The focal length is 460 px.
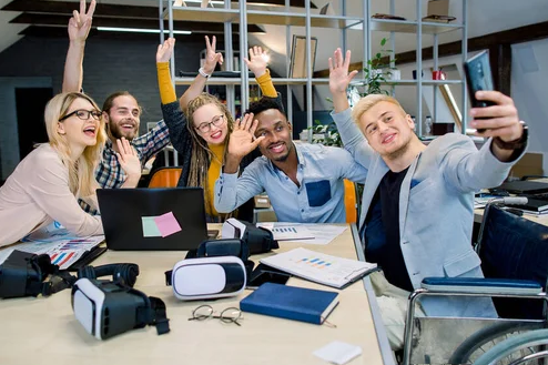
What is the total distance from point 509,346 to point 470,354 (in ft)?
0.74

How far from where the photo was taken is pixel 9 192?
1857 mm

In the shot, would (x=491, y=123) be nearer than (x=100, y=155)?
Yes

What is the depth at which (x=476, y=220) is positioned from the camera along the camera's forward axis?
8.25 feet

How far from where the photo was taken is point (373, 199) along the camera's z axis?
1953mm

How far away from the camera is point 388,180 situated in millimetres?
1891

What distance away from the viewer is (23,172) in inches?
72.4

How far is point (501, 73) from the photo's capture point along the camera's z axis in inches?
208

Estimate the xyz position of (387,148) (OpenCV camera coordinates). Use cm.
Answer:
(45, -14, 180)

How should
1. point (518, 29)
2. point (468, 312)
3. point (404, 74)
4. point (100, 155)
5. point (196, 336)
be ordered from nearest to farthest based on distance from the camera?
point (196, 336) < point (468, 312) < point (100, 155) < point (518, 29) < point (404, 74)

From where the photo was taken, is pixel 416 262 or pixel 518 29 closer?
pixel 416 262

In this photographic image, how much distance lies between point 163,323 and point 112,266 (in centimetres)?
42

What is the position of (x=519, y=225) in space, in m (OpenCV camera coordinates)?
(0.87, 0.15, 1.65)

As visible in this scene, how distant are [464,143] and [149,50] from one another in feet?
31.5

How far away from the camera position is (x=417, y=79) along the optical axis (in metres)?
4.93

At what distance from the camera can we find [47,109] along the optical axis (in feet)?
6.44

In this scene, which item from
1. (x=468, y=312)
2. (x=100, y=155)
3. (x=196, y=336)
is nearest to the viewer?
(x=196, y=336)

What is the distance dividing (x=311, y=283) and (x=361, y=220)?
0.65 meters

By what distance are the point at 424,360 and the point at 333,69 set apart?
1.41 meters

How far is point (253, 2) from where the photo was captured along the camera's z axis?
793 cm

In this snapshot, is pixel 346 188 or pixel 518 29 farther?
pixel 518 29

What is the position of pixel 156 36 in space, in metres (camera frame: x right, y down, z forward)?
(-2.60, -3.25, 10.03)

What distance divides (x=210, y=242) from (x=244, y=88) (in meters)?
2.62
